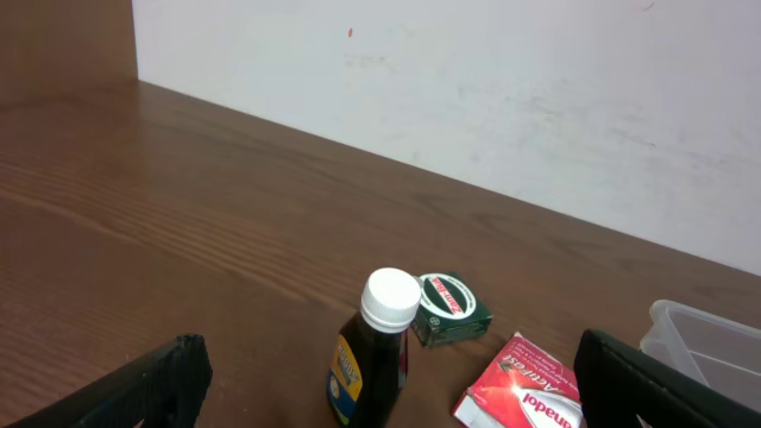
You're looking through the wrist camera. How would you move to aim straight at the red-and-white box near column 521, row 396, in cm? right: 9.3, then down: 14.9
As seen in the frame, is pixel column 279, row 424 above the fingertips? no
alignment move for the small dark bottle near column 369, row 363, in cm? left: 0.7, then down: 9.1
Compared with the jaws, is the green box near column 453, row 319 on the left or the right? right
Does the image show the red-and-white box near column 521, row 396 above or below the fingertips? below
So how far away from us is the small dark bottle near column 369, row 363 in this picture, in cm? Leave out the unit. 20.8
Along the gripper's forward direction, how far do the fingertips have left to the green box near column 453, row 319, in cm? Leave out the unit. 17.5
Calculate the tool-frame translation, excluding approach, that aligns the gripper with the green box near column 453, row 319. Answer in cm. right: 5.8, then down: 14.2
